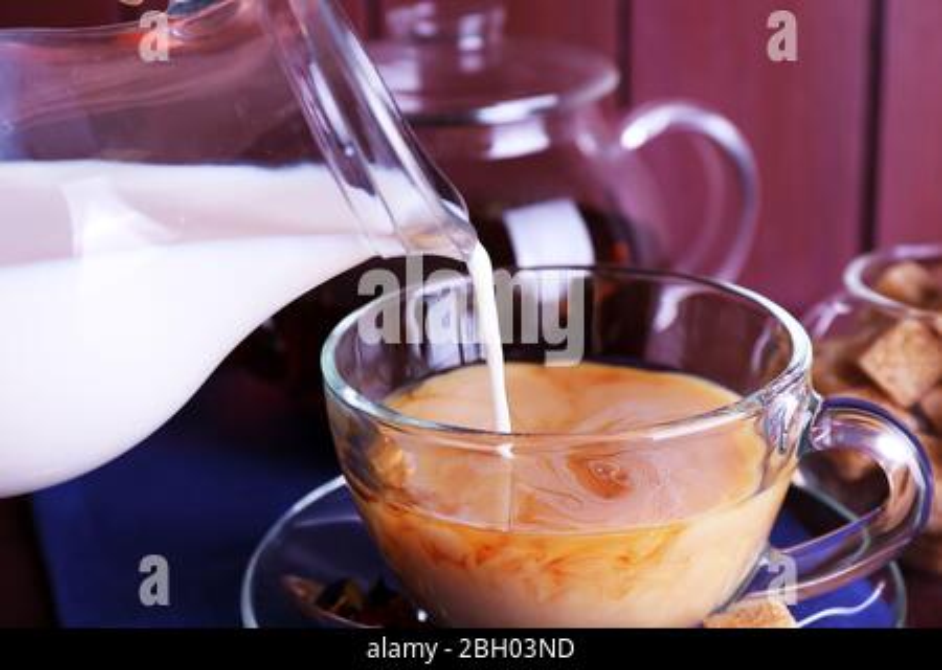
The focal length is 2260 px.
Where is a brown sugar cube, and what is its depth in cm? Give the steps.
Position in the image: (752, 616)
Edges: (704, 622), (790, 614)
Size in pixels = √((790 - 704)² + (622 - 614)²) = 86 px
True size ≈ 1.7 cm
Depth = focal length · true size / size in pixels = 2260 · 1.7 / 86 = 44.7 cm
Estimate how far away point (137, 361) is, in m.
0.456
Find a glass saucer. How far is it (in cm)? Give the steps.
Position in the image: (354, 553)
Edges: (254, 560), (901, 578)
Size in pixels = √((901 - 254)² + (578 - 560)²) = 647 px
True size ≈ 14.2 cm
Depth = focal length · true size / size in pixels = 2260 · 14.2 / 647 = 49.6 cm
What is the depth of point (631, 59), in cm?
69.0
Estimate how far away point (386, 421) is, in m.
0.432
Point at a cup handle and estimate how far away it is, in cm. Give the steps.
Position in the image: (867, 528)
Edges: (794, 601), (899, 421)
Size in pixels = √((899 - 794)² + (601 - 421)²) = 208 px
True size ≈ 4.2 cm
Depth = focal length · true size / size in pixels = 2260 · 4.2 / 208 = 45.6 cm
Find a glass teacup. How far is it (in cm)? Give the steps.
Position in the image: (603, 482)
Edges: (335, 432), (930, 486)
Size in pixels = √((930 - 335)² + (486 - 432)²) = 597 px
True size ≈ 11.6 cm
Depth = focal length · true size / size in pixels = 2260 · 11.6 / 597 = 43.9 cm
